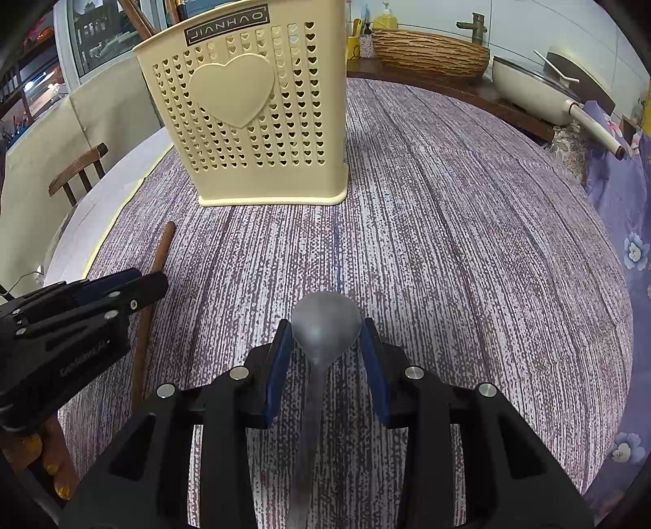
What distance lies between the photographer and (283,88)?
0.117m

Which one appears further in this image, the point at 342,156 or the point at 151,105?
the point at 151,105

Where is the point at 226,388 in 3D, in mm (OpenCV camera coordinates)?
(-31, 39, 67)

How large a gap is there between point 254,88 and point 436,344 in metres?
0.178

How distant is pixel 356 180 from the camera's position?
8.25 inches

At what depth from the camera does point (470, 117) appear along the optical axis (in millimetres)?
323

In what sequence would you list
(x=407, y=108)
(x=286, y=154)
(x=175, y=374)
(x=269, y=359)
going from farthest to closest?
1. (x=407, y=108)
2. (x=286, y=154)
3. (x=175, y=374)
4. (x=269, y=359)

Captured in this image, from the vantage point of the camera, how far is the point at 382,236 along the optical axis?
0.168 m

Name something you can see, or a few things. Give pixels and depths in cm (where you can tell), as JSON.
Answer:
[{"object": "white pan", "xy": [529, 85]}, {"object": "woven basket", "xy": [431, 53]}, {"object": "metal spoon", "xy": [325, 321], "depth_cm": 12.4}]

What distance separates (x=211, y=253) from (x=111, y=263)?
0.119m

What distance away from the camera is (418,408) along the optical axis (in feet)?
0.194

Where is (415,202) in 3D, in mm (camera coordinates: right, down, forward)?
(71, -48, 187)

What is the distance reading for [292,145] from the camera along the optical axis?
0.502 feet

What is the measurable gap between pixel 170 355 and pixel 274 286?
80 millimetres

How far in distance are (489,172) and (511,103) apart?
514 mm

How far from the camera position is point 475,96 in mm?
437

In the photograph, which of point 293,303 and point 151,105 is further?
point 151,105

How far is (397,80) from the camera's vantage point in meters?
0.510
